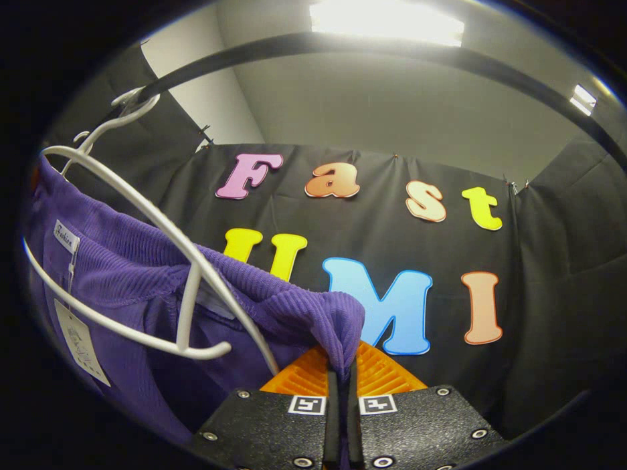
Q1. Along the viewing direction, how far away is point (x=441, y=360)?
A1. 1.3 ft

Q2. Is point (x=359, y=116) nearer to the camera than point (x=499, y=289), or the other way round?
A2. Point (x=499, y=289)

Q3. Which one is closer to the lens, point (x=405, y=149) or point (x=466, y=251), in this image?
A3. Point (x=466, y=251)

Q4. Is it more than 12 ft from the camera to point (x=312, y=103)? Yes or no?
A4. No

